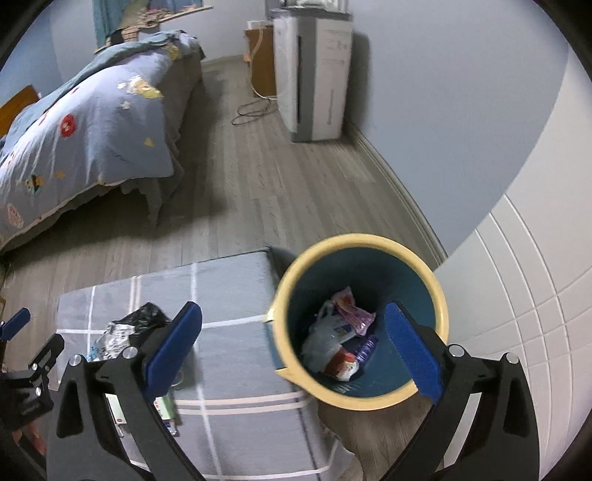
What's the depth of point (202, 345) in this frame, in inches?

11.4

Which would the camera see as farther away: point (269, 391) or point (454, 332)?

point (454, 332)

How far does point (118, 121) lie from the point of view of this shot, in inches?

16.5

Ranking point (326, 280) and point (366, 110) by distance from the camera, which comes out farther?

point (366, 110)

depth of point (307, 339)
[inches]

17.8

Could you work out the distance between point (326, 280) and point (307, 339), in inches?

5.7

